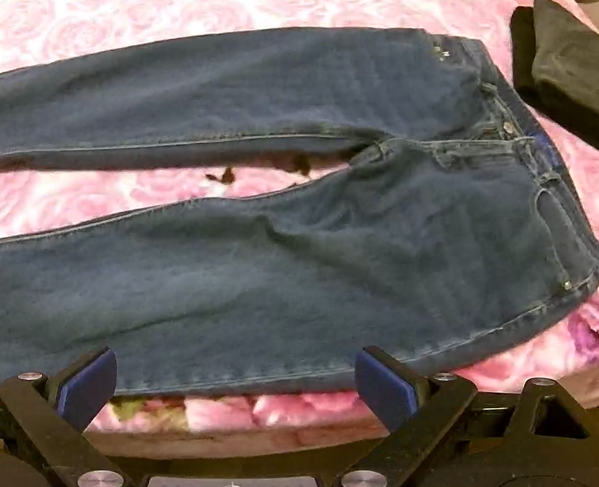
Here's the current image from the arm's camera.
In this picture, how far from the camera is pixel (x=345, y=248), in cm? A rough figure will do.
43
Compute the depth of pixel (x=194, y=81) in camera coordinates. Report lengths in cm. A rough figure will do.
49
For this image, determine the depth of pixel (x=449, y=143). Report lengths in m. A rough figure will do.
0.51
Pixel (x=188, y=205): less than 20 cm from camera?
No
